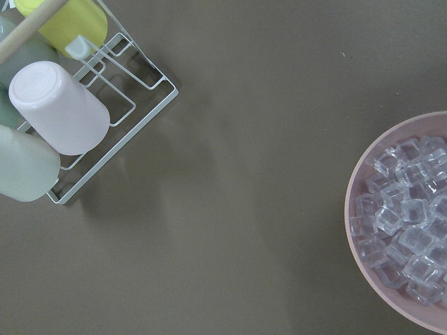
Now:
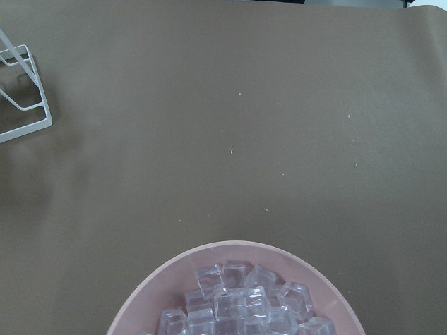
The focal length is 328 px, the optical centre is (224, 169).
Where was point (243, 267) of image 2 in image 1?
[413, 141]
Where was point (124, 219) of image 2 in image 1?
[278, 145]
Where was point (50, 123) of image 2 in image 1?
[177, 92]
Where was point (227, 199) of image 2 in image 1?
[358, 97]
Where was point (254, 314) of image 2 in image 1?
[439, 172]
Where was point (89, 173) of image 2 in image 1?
[230, 119]
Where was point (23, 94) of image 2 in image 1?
[141, 76]
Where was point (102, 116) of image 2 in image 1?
[216, 68]
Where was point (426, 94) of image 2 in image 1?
out of view
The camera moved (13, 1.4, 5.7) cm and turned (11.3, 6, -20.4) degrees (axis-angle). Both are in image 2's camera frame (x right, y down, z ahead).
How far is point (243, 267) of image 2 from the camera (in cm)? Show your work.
In image 1: (413, 141)
Lens distortion: small
Corrected for the turn = (413, 141) rotated by (-11.3, -6, 20.4) degrees = (361, 264)
Shift in x = 361 − 243 = 118 px
Pixels from centre = 361 − 224 = 137 px
Depth = (focal length × move right − pixels from centre × move ahead) / shift = (328 × 13 − 137 × 5.7) / 118 = (4264 − 780.9) / 118 = 3483.1 / 118 = 29.5 cm
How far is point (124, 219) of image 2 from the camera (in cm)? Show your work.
In image 1: (278, 145)
Lens distortion: small
Corrected for the turn = (278, 145) rotated by (-11.3, -6, 20.4) degrees = (238, 223)
Shift in x = 238 − 124 = 114 px
Pixels from centre = 238 − 224 = 14 px
Depth = (focal length × move right − pixels from centre × move ahead) / shift = (328 × 13 − 14 × 5.7) / 114 = (4264 − 79.8) / 114 = 4184.2 / 114 = 36.7 cm
